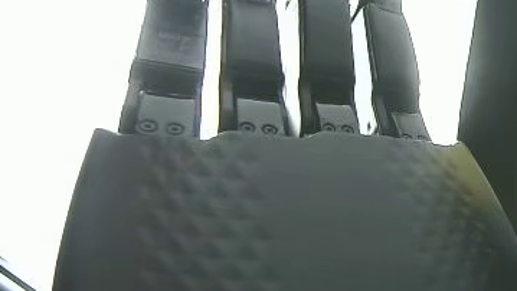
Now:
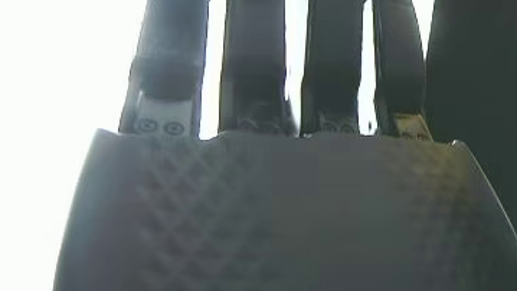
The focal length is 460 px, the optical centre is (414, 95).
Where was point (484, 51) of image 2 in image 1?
out of view
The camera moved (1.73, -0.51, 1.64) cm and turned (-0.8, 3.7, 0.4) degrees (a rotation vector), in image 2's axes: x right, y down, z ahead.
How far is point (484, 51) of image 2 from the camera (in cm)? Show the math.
Match in image 1: out of view, so can't triangulate
Depth ≈ 66.3 cm
